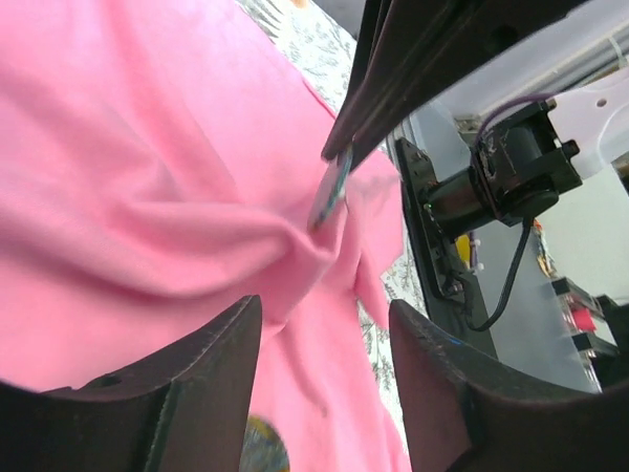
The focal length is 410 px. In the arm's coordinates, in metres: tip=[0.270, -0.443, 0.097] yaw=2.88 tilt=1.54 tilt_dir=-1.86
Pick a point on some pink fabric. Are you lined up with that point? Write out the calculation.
Pink fabric: pixel (161, 168)
Spot straight below the gripper: (217, 360)
Gap right in the image ≈ -0.054 m
Gap up in the image ≈ 0.080 m
Image right, in the arm's axes = (cos(yaw), sin(yaw)) = (cos(2.88), sin(2.88)) = (-0.966, 0.259)
Image up, in the arm's axes = (-sin(yaw), cos(yaw)) = (-0.259, -0.966)
Move = gap right * image right + gap up * image up = -0.054 * (-0.966, 0.259) + 0.080 * (-0.259, -0.966) = (0.031, -0.091) m
Target = tip + move = (0.270, -0.443) + (0.031, -0.091) = (0.301, -0.534) m
Distance to move = sqrt(0.031^2 + (-0.091)^2) = 0.096 m
Lined up (within 0.02 m)? 0.096 >= 0.02, so no
